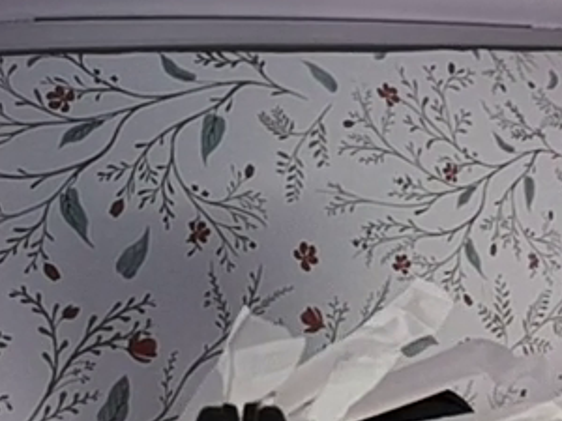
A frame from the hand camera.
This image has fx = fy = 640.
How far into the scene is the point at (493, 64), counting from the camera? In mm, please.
roughly 533 millimetres
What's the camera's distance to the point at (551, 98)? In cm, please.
roughly 56.3 centimetres
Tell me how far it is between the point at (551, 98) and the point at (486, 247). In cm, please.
roughly 19.1 centimetres
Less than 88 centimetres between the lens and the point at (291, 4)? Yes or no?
yes
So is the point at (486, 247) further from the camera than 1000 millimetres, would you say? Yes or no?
no
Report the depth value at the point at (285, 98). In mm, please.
roughly 417 millimetres
